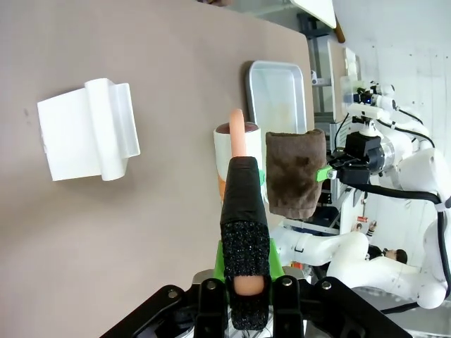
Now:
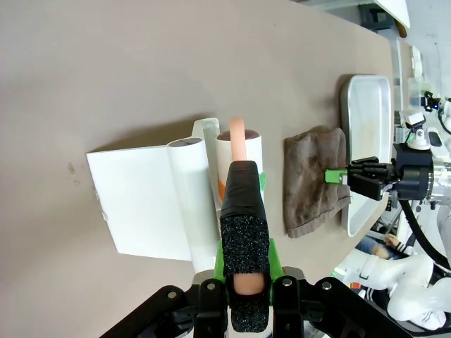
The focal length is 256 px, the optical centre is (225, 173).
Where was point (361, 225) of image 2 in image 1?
hidden
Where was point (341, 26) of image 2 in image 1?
[248, 22]
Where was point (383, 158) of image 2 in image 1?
hidden
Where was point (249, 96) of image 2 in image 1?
[157, 72]
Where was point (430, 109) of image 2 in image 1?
[364, 104]
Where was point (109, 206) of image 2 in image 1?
[49, 140]
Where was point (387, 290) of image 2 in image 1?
[327, 265]
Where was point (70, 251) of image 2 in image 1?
[19, 177]
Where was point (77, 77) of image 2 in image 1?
[36, 52]
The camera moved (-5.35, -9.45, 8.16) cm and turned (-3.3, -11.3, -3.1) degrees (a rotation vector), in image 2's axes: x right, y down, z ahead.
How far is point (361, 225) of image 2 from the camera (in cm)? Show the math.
Match in image 1: hidden, so can't triangulate
Depth ≈ 56.4 cm
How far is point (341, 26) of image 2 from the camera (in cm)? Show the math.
Match in image 1: (248, 22)
Lens distortion: too large to triangulate
Depth ≈ 41.7 cm
